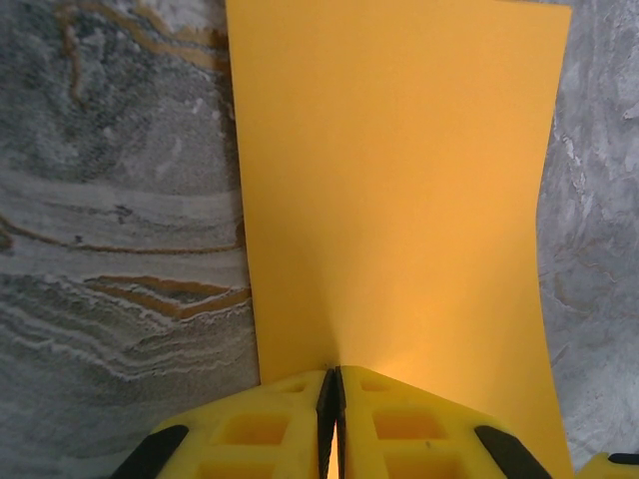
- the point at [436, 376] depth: 12 cm.
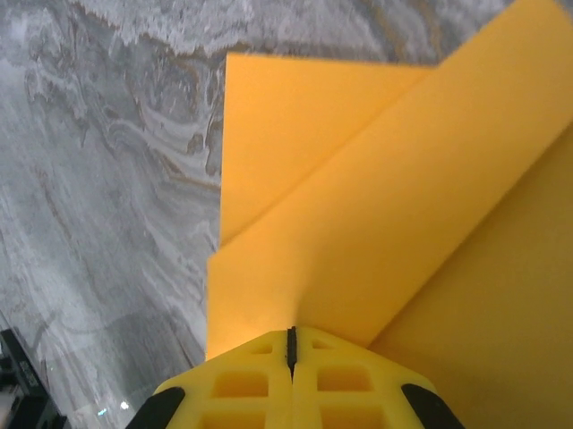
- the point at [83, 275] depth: 22 cm.
